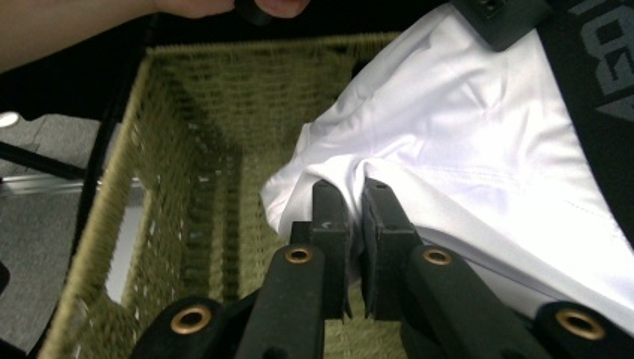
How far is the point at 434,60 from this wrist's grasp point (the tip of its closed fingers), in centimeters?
6.6

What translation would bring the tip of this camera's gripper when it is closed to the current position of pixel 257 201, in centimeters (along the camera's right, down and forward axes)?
(-6.0, 1.3, 17.3)

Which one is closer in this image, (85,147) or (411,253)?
(411,253)

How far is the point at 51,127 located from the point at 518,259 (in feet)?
5.123

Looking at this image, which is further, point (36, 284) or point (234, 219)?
point (36, 284)

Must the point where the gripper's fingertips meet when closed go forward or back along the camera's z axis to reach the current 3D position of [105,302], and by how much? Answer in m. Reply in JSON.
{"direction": "forward", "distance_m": 0.034}

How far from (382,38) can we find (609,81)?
0.163 meters

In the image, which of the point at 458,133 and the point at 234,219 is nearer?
the point at 458,133

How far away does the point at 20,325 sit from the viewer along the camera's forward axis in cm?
84.2

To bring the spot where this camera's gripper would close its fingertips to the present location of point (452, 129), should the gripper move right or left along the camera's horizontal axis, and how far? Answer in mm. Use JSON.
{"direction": "right", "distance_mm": 39}

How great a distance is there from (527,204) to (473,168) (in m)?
0.019

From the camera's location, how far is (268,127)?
0.298 meters

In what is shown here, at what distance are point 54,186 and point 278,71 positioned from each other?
3.930 ft

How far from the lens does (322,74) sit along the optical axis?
0.259m

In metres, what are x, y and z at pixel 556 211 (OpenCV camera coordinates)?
(0.070, 0.009, 0.094)

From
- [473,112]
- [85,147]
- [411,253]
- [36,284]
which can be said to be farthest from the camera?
[85,147]

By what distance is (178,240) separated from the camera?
0.248 m

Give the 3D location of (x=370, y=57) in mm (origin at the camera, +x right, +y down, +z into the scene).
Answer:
(41, -93, 249)

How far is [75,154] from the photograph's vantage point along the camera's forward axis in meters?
1.147

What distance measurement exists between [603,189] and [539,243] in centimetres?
2.9

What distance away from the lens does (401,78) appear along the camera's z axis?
0.416 ft

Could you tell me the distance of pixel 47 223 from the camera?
3.302 ft

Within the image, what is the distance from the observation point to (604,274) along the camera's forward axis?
8.4cm

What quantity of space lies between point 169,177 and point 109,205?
0.086 metres

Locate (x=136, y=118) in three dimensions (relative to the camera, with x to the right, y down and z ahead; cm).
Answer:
(-10.9, -3.7, 19.7)

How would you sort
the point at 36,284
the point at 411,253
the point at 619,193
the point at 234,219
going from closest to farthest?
1. the point at 411,253
2. the point at 619,193
3. the point at 234,219
4. the point at 36,284

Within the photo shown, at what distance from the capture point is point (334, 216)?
0.267 feet
